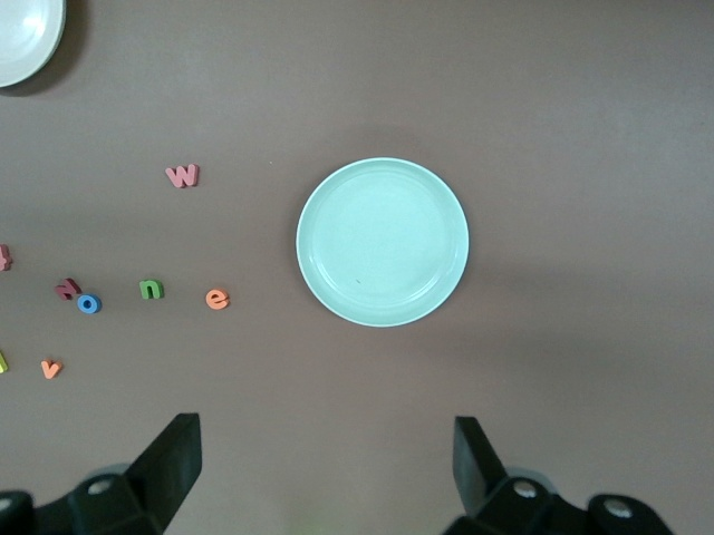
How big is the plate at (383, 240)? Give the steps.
Real size ≈ 19.6 cm
Edge pixels: (297, 241), (468, 241)
Size in pixels = 468 - 297 = 171 px
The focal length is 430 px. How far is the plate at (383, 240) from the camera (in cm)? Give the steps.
Depth = focal length * real size / size in pixels = 430 * 19.6 / 171 = 49.3 cm
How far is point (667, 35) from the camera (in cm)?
45.9
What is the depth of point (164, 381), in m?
0.580
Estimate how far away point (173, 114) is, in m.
0.493
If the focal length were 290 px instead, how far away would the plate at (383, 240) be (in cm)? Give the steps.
Depth = focal length * real size / size in pixels = 290 * 19.6 / 171 = 33.2 cm
